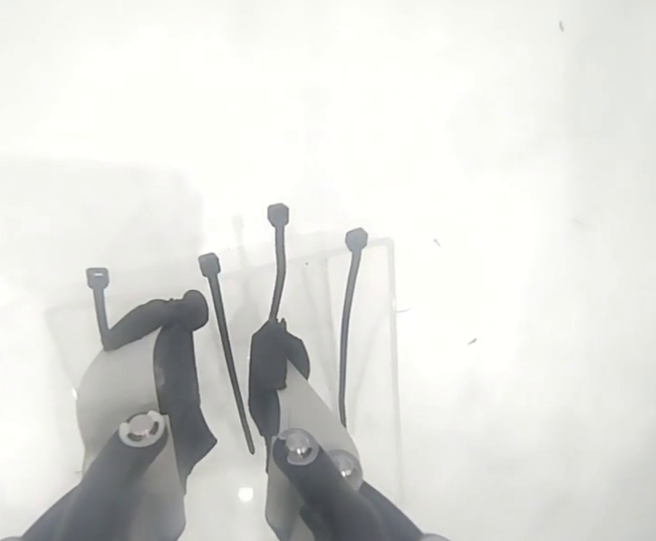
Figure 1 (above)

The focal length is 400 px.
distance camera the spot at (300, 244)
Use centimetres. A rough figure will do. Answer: Around 15 centimetres.
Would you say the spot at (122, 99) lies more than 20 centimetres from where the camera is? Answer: No.
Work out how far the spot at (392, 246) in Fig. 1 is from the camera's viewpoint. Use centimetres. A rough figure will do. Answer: Around 17 centimetres.
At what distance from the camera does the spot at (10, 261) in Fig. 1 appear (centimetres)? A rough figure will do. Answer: Around 11 centimetres.
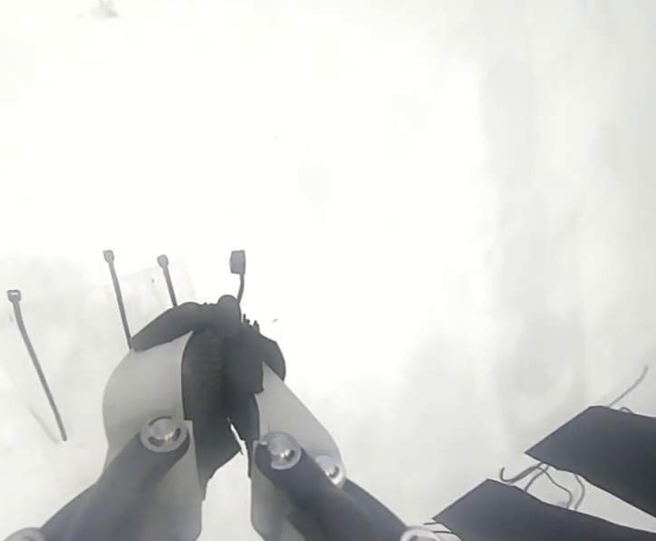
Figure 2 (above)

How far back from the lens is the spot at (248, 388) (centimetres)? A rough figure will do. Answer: Around 10 centimetres.
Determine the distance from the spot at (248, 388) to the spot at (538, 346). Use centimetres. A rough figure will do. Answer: Around 38 centimetres.
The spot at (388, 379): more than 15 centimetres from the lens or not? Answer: Yes.
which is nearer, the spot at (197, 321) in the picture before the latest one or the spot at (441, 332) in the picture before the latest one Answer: The spot at (197, 321) in the picture before the latest one.
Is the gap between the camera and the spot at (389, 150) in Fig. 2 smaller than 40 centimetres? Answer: Yes.
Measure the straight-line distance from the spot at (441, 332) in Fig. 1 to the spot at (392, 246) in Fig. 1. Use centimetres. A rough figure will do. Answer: Around 4 centimetres.
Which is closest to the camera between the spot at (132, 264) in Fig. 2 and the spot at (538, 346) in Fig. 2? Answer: The spot at (132, 264) in Fig. 2.
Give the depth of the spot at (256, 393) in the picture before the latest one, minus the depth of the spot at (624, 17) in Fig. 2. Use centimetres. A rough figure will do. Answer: -33 centimetres.
